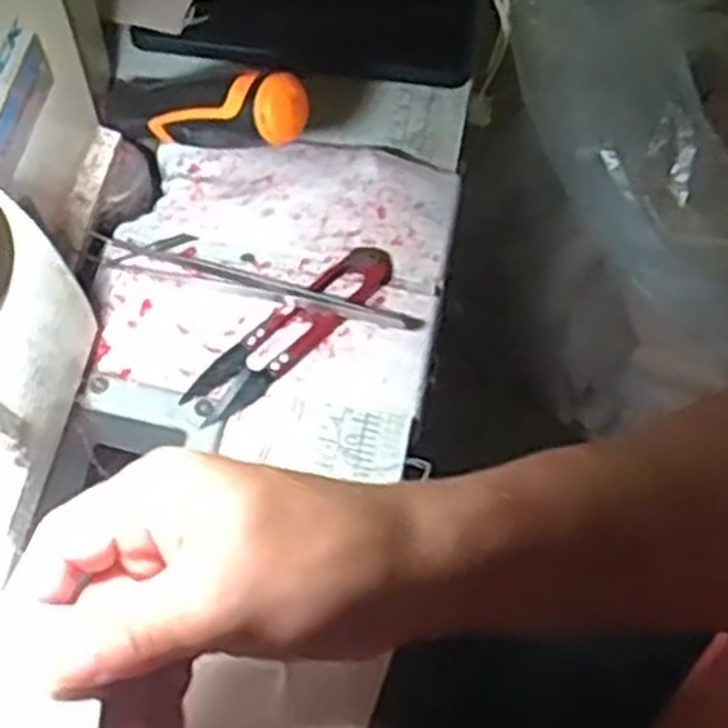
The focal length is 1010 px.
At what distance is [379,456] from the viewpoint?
0.41m

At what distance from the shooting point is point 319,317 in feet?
1.39

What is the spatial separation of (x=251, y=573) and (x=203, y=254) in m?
0.21

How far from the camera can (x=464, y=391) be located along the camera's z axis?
637 mm

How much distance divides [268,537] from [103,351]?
18.0 centimetres

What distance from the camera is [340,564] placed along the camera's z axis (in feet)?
0.87

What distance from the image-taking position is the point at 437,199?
17.81 inches

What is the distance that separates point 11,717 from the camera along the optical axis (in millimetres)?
262

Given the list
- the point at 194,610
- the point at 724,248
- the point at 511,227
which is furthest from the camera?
the point at 511,227

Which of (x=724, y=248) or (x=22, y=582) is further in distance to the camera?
(x=724, y=248)

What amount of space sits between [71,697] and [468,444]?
39.4 centimetres

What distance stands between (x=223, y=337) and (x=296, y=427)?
0.05 metres

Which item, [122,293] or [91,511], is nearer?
[91,511]

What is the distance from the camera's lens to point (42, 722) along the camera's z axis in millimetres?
264

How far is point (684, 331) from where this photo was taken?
1.453ft

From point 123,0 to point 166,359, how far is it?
0.613ft

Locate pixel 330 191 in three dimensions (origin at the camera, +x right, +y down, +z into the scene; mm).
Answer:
(-15, -75, 440)

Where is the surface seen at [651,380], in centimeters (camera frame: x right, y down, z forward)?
(16.7, 0.9, 62.8)

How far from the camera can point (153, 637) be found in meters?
0.26

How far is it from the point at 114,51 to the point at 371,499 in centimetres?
29.5

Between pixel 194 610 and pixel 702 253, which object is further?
pixel 702 253

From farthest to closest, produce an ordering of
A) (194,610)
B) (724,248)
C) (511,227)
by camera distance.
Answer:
(511,227)
(724,248)
(194,610)

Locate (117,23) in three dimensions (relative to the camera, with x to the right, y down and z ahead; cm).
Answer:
(-11.9, -16.5, 46.9)
